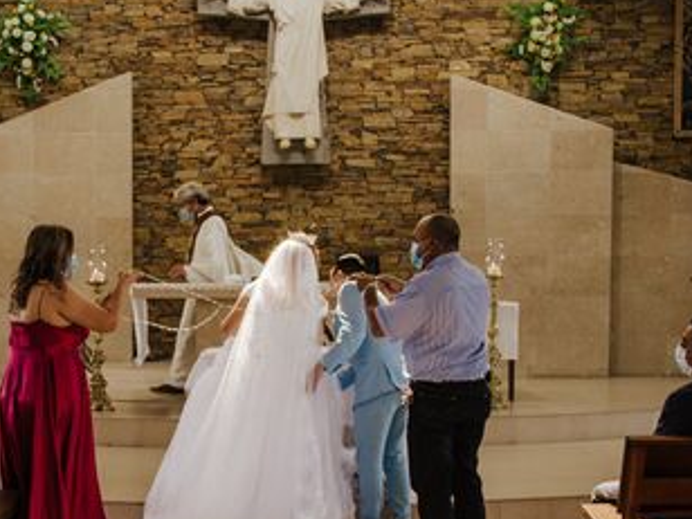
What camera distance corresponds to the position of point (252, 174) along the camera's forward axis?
10.6 metres

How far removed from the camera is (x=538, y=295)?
33.0 feet

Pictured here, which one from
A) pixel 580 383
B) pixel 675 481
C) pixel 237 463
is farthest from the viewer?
pixel 580 383

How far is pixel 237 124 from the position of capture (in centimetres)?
1060

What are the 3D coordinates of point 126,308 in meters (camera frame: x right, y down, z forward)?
(-1.85, 0.41, 9.40)

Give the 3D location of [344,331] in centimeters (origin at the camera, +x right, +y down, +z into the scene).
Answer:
(-1, 33, 521)

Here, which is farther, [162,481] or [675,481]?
[162,481]

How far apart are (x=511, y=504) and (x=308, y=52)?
564cm

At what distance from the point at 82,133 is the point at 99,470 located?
14.4 ft

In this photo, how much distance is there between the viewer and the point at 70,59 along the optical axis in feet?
34.3

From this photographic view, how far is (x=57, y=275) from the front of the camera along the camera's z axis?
455 cm

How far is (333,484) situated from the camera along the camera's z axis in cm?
513

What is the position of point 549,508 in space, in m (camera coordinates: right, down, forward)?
(1.03, 1.27, 5.72)

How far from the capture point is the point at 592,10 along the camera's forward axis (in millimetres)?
10859

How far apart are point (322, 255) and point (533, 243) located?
192 centimetres

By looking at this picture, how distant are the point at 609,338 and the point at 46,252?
6.81 metres

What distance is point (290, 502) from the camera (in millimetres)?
4809

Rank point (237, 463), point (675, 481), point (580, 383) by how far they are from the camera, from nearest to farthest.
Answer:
point (675, 481) < point (237, 463) < point (580, 383)

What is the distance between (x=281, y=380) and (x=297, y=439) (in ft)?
0.89

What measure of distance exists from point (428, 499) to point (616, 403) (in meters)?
3.97

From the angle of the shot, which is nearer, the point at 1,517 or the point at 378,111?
the point at 1,517

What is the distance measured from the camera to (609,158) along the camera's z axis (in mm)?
10075
